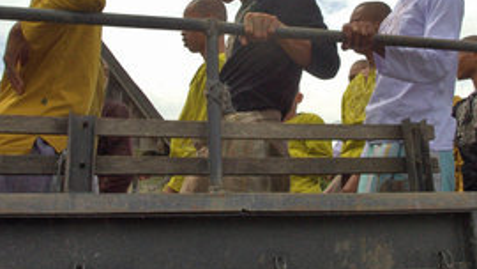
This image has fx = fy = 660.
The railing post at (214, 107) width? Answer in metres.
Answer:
The estimated width of the railing post at (214, 107) is 0.04 m.
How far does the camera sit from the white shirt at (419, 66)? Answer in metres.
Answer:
The white shirt at (419, 66) sits 2.65 m from the camera.
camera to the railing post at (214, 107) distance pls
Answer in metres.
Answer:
The distance from the camera to the railing post at (214, 107) is 1.94 m.
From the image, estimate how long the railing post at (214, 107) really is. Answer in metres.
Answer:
In real life, the railing post at (214, 107) is about 0.50 m long.
